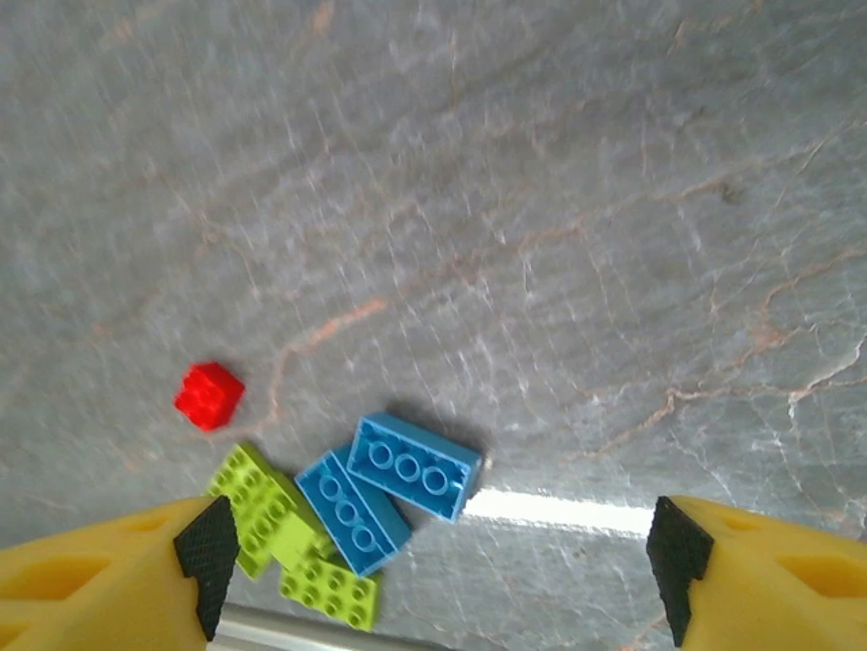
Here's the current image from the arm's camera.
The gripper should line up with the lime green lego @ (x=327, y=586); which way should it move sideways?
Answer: Left
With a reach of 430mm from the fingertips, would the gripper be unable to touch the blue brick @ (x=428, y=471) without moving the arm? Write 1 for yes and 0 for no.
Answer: 0
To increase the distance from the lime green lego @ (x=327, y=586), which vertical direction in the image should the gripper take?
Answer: Up
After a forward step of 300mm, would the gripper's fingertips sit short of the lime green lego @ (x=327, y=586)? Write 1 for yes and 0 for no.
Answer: 0
